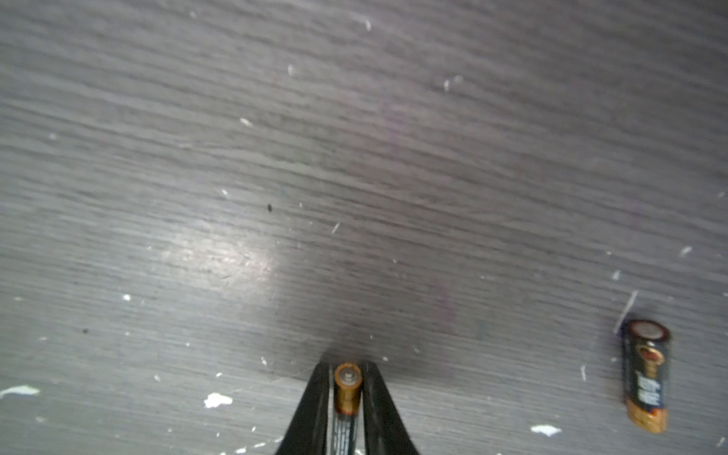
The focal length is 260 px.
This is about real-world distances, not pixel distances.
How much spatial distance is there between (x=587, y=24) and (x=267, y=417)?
6.11 inches

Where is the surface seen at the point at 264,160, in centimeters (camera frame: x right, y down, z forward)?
(-2.3, -1.9, 7.2)

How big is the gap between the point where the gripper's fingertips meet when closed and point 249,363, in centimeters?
3.6

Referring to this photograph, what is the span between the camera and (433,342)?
0.093 m

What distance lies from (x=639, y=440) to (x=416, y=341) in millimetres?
115

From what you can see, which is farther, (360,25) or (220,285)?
(220,285)

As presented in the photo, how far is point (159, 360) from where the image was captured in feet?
0.307

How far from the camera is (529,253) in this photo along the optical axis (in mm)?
82

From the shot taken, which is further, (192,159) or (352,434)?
(352,434)

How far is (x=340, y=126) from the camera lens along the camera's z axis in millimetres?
69

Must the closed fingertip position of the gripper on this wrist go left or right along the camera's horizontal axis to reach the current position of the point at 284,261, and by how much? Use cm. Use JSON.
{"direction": "left", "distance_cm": 1.9}

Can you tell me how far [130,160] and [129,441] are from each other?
0.113m

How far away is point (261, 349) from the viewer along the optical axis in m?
0.093

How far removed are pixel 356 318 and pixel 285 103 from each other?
67 millimetres

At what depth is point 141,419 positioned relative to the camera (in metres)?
0.103

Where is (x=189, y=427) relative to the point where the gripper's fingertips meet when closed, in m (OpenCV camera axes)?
(-0.064, 0.025, 0.010)

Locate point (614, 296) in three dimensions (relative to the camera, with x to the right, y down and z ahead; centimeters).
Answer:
(9.2, 2.1, 8.8)

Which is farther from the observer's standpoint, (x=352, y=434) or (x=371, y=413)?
(x=352, y=434)

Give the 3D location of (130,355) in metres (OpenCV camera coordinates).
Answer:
(-0.079, 0.043, 0.093)

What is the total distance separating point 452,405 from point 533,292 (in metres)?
0.053

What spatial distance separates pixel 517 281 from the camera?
3.36 inches

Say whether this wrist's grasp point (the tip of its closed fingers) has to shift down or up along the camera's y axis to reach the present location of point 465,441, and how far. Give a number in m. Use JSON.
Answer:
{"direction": "down", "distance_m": 0.035}

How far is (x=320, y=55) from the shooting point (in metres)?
0.064

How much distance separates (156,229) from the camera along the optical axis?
0.254ft

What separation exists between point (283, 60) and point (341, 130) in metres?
0.021
